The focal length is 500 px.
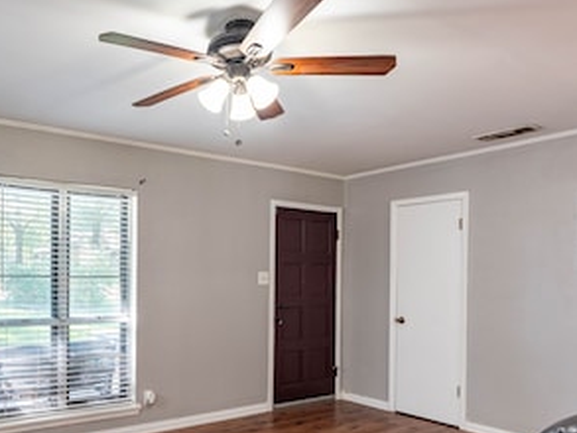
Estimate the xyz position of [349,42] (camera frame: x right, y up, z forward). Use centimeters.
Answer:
(24, 79, 262)

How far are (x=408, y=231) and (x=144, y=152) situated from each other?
267cm

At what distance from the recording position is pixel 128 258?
3959 mm

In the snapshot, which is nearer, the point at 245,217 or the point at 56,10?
the point at 56,10

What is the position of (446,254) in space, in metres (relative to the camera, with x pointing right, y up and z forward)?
(1.33, -0.39, 5.02)

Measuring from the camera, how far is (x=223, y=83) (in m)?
2.33

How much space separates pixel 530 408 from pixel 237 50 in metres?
3.76

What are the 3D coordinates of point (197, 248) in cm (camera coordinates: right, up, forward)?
(-83, -30, 443)

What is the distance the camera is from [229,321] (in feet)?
15.1

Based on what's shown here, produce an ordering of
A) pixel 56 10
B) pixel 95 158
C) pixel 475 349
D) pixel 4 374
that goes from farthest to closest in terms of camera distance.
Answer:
pixel 475 349, pixel 95 158, pixel 4 374, pixel 56 10

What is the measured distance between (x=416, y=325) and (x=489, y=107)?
221cm

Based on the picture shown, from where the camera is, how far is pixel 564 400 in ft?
14.0

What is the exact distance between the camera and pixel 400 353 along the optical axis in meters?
5.20

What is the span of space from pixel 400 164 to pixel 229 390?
2736 mm

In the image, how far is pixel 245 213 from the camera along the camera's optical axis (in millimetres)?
4862

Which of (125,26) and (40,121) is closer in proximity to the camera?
(125,26)

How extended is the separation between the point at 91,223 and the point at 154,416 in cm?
171

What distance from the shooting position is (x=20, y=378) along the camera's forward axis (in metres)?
3.21

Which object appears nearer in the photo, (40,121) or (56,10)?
(56,10)

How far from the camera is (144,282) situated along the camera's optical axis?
13.1 feet

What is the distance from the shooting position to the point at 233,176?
4.80 m

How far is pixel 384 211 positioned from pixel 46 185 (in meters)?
3.37

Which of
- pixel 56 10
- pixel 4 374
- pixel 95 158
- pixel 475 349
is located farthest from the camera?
pixel 475 349
